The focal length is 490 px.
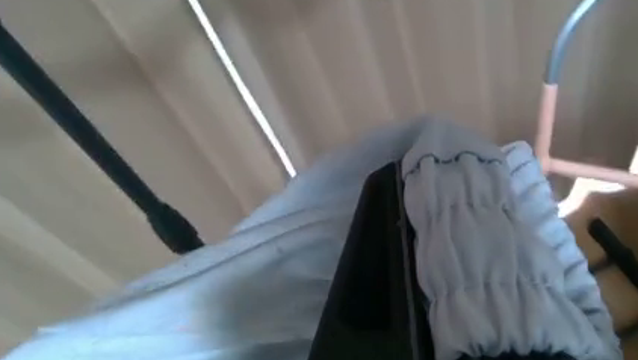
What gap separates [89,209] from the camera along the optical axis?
913mm

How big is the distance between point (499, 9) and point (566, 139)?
0.453 metres

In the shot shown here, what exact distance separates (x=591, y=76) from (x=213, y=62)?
0.788m

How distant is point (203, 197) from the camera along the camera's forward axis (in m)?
0.976

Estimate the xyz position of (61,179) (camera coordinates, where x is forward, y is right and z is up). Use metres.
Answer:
(0.853, -0.408, 0.000)

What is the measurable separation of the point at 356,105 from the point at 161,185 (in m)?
0.365

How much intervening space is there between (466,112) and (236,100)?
1.531 feet

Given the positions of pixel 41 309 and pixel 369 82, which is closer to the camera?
pixel 369 82

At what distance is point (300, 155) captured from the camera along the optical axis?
92.4 cm

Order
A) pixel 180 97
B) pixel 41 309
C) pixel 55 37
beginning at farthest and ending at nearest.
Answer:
pixel 41 309
pixel 180 97
pixel 55 37

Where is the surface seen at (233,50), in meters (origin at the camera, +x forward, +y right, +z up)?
(0.739, -0.119, 0.184)

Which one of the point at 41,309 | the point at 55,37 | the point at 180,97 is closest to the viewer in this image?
the point at 55,37

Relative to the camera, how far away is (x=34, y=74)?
15.91 inches

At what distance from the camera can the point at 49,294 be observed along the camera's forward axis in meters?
1.056

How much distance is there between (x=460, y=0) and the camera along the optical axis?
2.647 feet

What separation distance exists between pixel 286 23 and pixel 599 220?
99.5 centimetres

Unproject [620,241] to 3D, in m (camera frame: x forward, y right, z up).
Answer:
(1.208, 0.780, -0.157)

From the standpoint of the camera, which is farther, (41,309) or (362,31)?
(41,309)

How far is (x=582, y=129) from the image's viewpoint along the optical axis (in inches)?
45.04

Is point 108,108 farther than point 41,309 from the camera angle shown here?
No

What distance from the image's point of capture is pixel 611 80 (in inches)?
41.64

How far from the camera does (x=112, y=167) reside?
18.60 inches

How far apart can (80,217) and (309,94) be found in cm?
44.7
